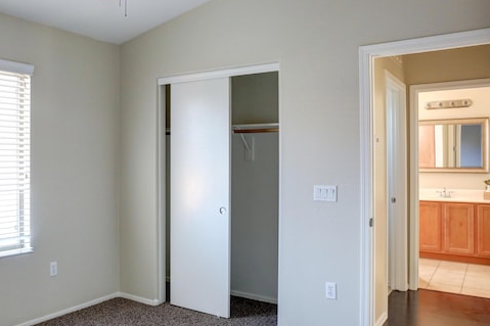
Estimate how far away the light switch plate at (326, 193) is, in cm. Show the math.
Edge pixels: (312, 193), (337, 193)
Actual size: about 17.5 cm
Apparent size = 337 - 312 = 25 px
Focal length: about 440 px
Depth = focal length * actual size / apparent size = 440 * 17.5 / 25 = 308.0 cm
